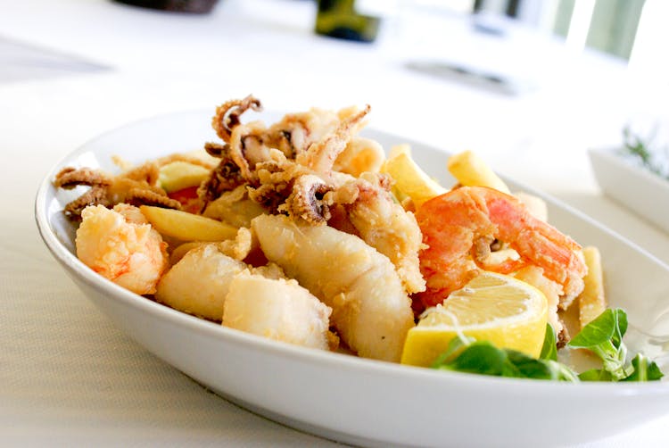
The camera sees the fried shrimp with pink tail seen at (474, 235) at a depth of forty-nine centimetres.
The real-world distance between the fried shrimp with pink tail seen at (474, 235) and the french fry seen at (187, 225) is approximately twelve centimetres.
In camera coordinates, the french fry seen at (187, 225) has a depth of forty-nine centimetres.
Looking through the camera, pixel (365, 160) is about fifty-four centimetres away.
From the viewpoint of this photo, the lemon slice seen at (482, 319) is forty-three centimetres away.
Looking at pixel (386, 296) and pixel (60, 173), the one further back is pixel (60, 173).
